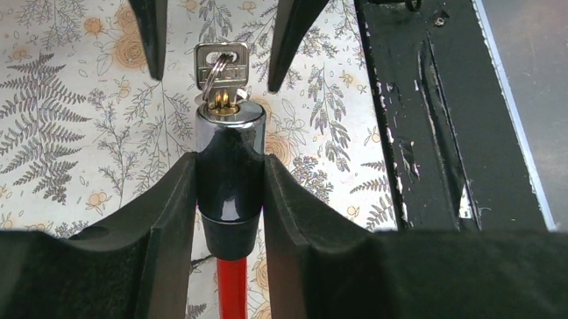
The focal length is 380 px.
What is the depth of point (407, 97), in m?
0.367
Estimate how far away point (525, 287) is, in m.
0.031
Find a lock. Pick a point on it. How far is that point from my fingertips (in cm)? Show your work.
Where the fingertips would meet: at (231, 160), depth ≈ 14.9 cm
Lock: at (230, 116), depth ≈ 12.4 cm
Ahead = object depth - fingertip depth = 12.4 - 14.9 = -2.5 cm
Right of the fingertips ≈ 0.0 cm
Down from the fingertips ≈ -1.7 cm
Straight-line distance = √(ahead² + right² + down²) = √((-2.5)² + 0.0² + (-1.7)²) = 3.0 cm
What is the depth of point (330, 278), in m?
0.049
